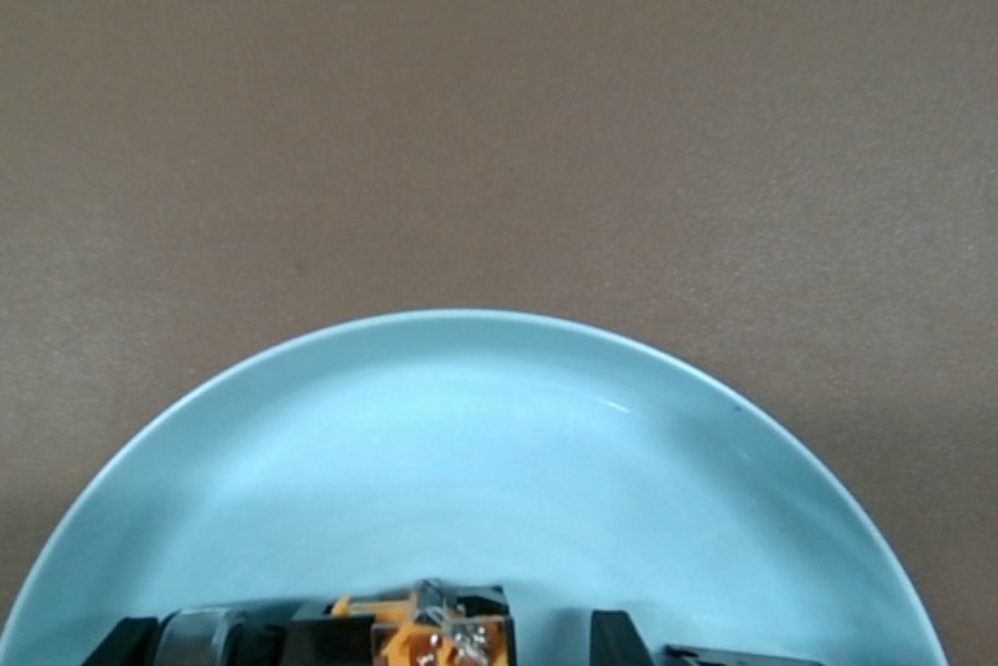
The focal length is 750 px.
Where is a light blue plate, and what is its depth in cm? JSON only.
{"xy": [549, 457], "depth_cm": 15.6}
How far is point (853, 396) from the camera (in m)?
0.157
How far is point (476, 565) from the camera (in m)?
0.156
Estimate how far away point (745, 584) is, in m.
0.151
